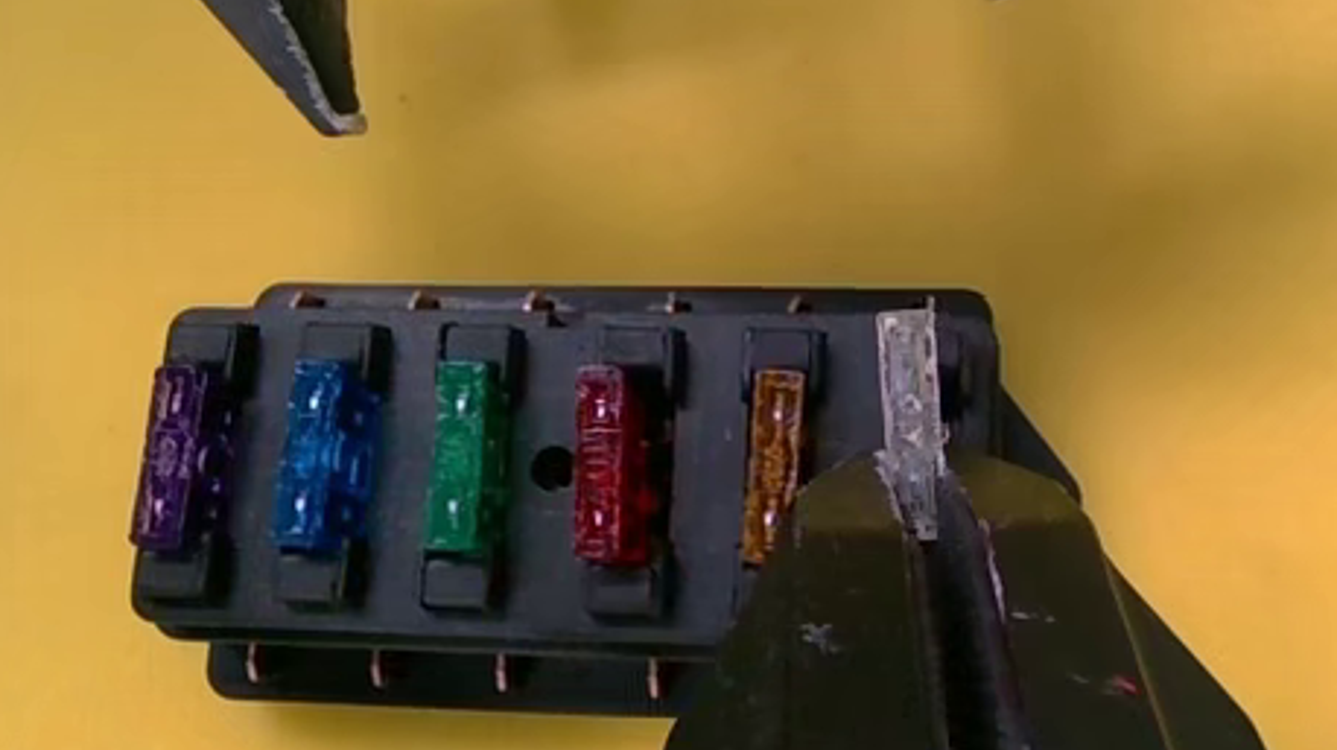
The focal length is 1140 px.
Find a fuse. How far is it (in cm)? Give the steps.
Location: (325, 471)
Edge pixels: (314, 553), (341, 363)
Apparent size = √((341 - 314)² + (553 - 363)²) = 192 px
Real size ≈ 2.1 cm
Depth = focal length · real size / apparent size = 1140 · 2.1 / 192 = 12.5 cm
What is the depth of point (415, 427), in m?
0.126
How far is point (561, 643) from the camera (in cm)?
12.1
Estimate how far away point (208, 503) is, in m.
0.122
